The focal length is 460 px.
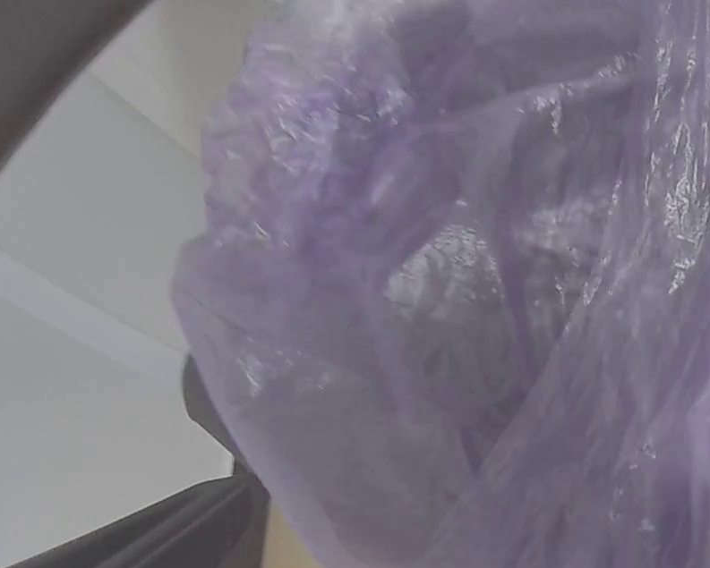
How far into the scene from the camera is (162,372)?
0.328 metres

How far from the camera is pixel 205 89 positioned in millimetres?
578

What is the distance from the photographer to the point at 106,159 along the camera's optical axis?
647 millimetres

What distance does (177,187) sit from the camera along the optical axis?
28.69 inches

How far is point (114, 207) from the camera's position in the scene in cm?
64.6

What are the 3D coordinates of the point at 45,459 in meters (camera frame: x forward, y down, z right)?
(0.477, 0.197, -0.358)

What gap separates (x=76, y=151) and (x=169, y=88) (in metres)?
0.170

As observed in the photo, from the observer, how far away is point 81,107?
23.78 inches

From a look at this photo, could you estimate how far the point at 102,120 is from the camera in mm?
627

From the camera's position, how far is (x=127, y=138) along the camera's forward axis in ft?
2.150

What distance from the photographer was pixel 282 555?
77.0cm

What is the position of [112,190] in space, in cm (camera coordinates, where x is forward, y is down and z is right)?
(65.5, -13.1, -36.0)

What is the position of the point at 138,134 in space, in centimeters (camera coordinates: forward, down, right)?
(65.8, -21.5, -32.8)
